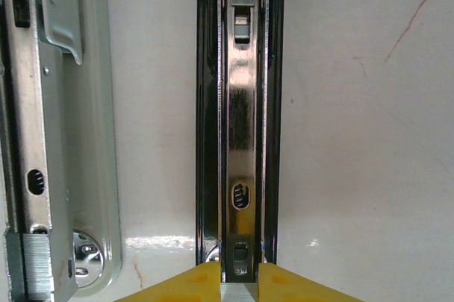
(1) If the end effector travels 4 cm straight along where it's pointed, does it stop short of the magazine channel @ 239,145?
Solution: no
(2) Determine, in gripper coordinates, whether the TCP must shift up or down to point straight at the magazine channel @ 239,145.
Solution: up
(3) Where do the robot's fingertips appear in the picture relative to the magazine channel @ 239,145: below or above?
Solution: below
